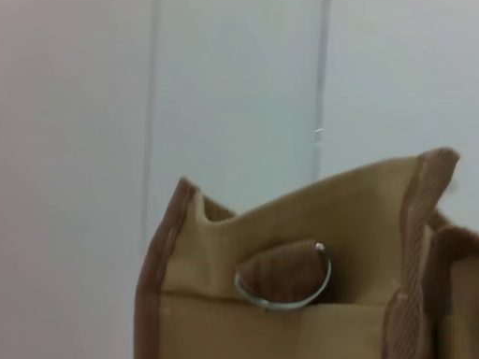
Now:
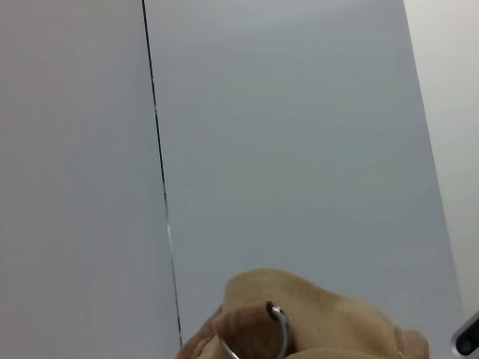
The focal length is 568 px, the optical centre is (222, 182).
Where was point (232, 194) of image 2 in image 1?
[389, 83]
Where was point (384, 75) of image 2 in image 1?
out of view
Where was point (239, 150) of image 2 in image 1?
[405, 38]
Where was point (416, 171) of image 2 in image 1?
out of view
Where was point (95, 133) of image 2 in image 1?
[268, 4]
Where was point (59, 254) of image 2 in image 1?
[224, 110]
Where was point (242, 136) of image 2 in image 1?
[411, 25]
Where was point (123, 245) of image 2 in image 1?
[277, 115]
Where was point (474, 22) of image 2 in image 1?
out of view
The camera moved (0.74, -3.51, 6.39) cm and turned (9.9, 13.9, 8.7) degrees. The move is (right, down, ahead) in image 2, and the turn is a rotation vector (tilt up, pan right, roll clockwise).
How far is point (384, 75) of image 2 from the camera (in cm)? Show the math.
Same point in image 1: out of view, so can't triangulate
Estimated depth ≈ 83.7 cm
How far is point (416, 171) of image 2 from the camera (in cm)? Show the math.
Same point in image 1: out of view, so can't triangulate
Estimated depth ≈ 80.9 cm
